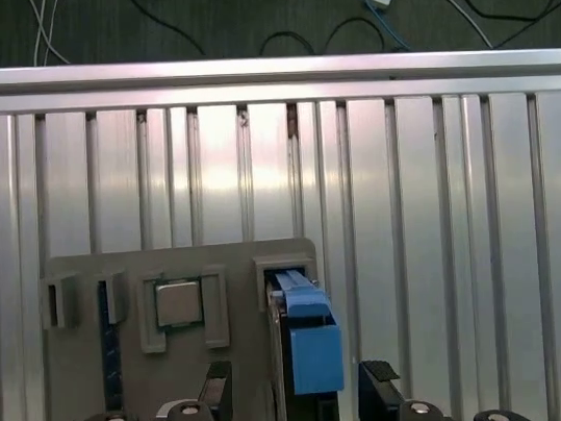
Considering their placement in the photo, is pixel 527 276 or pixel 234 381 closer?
pixel 234 381

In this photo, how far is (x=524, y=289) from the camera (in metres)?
0.338

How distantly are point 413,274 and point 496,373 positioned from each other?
0.346 ft

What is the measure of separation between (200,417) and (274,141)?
0.253m

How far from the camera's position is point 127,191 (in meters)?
0.322

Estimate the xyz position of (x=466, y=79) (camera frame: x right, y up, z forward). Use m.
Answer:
(0.153, 0.107, 0.343)

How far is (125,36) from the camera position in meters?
1.161

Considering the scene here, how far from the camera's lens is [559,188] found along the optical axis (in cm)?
34.5

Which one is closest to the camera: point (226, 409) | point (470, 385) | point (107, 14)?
point (226, 409)

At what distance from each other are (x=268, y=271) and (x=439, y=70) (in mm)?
218

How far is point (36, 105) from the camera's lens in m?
0.320

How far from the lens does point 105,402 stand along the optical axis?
28.5 centimetres

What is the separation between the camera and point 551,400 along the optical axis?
0.335 meters

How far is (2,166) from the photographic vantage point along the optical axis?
317mm

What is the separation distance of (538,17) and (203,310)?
1428mm

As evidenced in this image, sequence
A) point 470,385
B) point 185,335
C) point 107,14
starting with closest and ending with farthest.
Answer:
point 185,335
point 470,385
point 107,14

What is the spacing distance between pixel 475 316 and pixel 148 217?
0.274 m

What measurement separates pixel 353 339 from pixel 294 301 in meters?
0.181

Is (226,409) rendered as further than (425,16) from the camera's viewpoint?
No

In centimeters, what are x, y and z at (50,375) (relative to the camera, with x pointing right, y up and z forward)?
(-17.8, -12.8, 31.0)

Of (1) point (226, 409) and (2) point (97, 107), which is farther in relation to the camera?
(2) point (97, 107)

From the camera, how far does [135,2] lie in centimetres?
116.8

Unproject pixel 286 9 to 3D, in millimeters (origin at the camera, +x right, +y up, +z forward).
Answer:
(18, 576, 1193)
